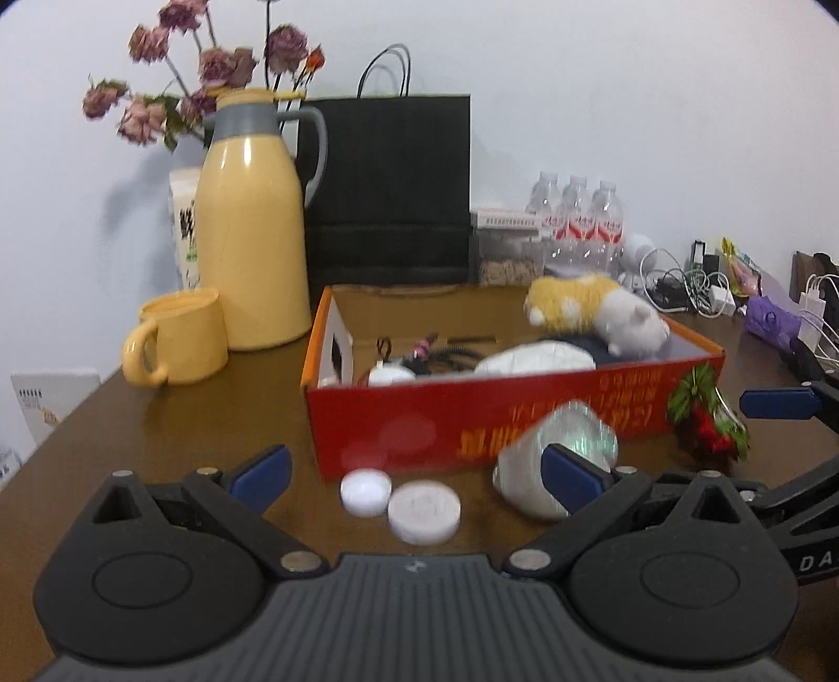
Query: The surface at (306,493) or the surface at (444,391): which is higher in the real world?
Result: The surface at (444,391) is higher.
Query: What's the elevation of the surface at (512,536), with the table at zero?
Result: Its height is 0.0 cm.
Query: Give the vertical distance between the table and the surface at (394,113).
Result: It's 29.4 cm up.
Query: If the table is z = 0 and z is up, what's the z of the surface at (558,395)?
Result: It's 5.5 cm up.
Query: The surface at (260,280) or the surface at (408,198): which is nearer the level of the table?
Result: It's the surface at (260,280).
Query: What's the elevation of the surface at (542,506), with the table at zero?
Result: Its height is 2.2 cm.
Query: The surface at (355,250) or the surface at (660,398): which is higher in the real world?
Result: It's the surface at (355,250).
